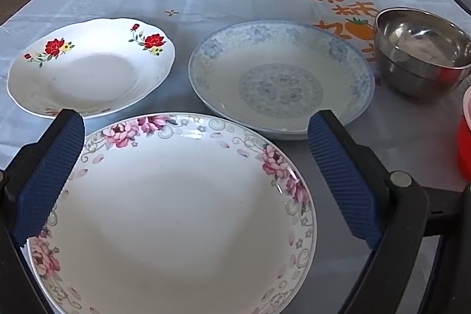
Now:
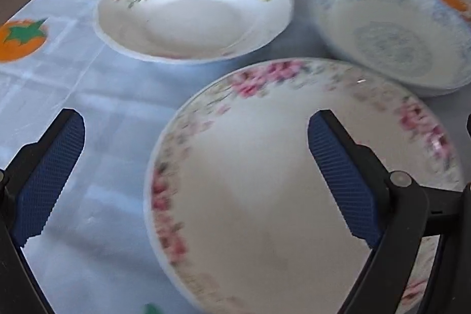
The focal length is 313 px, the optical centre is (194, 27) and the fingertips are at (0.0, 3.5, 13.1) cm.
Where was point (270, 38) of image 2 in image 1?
[147, 92]
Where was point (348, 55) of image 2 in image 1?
[215, 106]
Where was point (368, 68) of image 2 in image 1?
[229, 119]
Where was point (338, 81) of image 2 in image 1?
[203, 131]
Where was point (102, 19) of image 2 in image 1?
[11, 81]
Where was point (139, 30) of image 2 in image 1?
[44, 88]
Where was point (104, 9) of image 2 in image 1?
[16, 71]
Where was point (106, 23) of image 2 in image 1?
[16, 84]
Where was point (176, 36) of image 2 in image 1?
[75, 93]
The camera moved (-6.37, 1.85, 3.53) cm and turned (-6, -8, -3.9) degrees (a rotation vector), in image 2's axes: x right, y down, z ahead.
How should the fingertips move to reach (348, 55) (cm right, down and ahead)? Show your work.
Same point in image 1: (215, 106)
Lens distortion: too large to triangulate
Depth by eye ≈ 19.7 cm
Right of the camera ≈ 10.6 cm
Down from the camera ≈ 1.9 cm
Offset = (right, down, depth) - fingertips = (10.6, 1.9, 19.7) - (0.0, 3.5, 13.1) = (10.6, -1.6, 6.6) cm
Would closing now pinch that exact spot? no
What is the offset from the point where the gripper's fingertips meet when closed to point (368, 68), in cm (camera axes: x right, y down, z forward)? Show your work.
Same point in image 1: (229, 119)
Lens distortion: too large to triangulate
Depth by eye ≈ 18.7 cm
Right of the camera ≈ 11.8 cm
Down from the camera ≈ 2.8 cm
Offset = (right, down, depth) - fingertips = (11.8, 2.8, 18.7) - (0.0, 3.5, 13.1) = (11.8, -0.7, 5.6) cm
Would closing now pinch that exact spot? no
